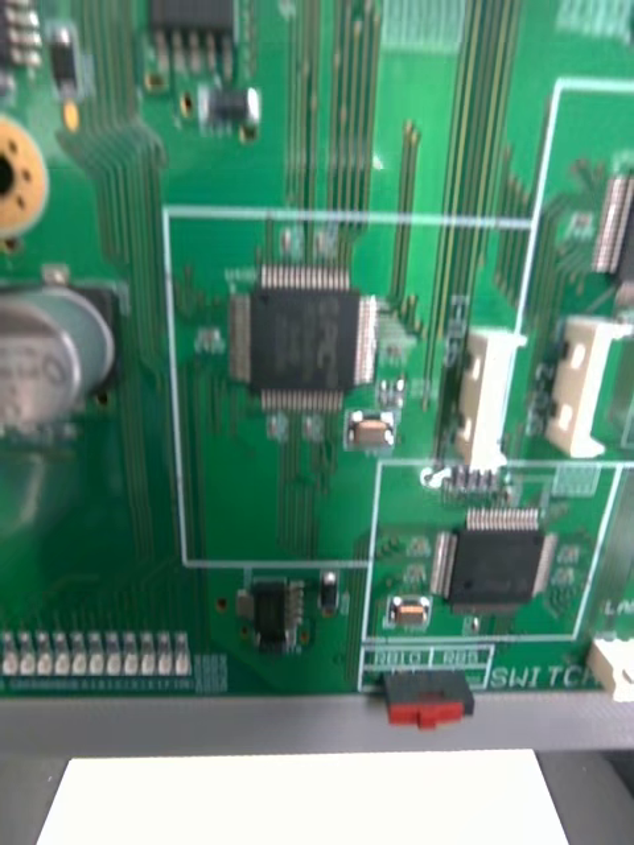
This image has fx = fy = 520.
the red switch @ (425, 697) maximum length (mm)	10
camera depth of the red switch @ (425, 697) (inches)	2.4
